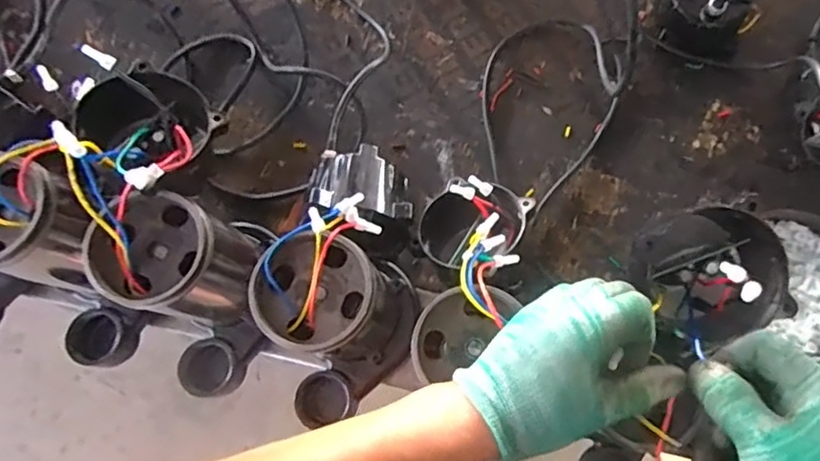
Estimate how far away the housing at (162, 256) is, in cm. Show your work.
Opposite edges: (82, 252), (260, 252)
Physical size ≈ 15.3 cm
Size in pixels = 260 − 82 = 178 px
Focal length ≈ 580 px
Distance = focal length × physical size ÷ size in pixels = 580 × 15.3 ÷ 178 = 49.9 cm
